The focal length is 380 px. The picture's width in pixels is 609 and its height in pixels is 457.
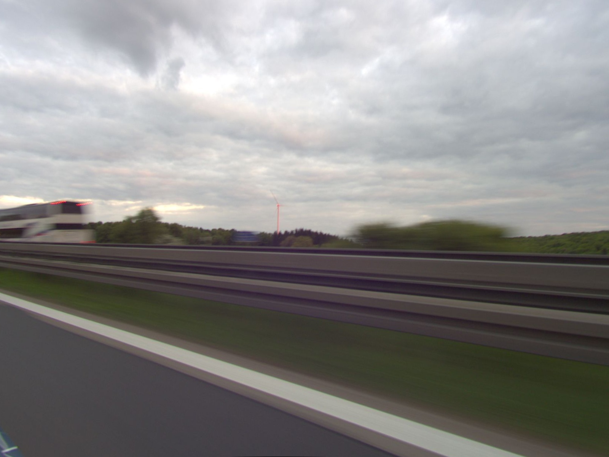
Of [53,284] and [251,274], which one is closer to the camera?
[251,274]

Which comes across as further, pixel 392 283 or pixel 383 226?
pixel 383 226

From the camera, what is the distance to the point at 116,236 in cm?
3826

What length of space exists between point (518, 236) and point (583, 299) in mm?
18342

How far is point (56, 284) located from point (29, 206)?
24.8 meters

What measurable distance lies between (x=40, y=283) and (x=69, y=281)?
3.49 feet

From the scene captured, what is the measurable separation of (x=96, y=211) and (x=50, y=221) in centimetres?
338

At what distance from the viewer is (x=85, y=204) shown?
25705mm

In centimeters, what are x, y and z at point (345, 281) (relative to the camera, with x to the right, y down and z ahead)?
(68, 85, 637)

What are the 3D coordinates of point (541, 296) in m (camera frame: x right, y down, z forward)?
(2.99, 0.83, 5.03)

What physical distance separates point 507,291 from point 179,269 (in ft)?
23.9

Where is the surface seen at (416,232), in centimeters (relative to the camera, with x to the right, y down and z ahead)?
(642, 25, 2223)

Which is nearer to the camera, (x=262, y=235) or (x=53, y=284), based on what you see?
(x=53, y=284)

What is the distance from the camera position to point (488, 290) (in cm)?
538

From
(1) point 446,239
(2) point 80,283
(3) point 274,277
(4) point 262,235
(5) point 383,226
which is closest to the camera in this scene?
(3) point 274,277

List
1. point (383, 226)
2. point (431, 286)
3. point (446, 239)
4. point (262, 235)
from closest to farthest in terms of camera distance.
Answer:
point (431, 286) < point (446, 239) < point (383, 226) < point (262, 235)

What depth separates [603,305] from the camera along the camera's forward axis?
4.70 metres

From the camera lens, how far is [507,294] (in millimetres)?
5280

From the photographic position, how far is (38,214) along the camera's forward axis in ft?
90.6

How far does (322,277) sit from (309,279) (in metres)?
0.29

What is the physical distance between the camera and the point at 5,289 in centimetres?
960

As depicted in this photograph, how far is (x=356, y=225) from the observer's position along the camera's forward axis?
2283cm

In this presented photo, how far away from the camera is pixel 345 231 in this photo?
76.4 feet
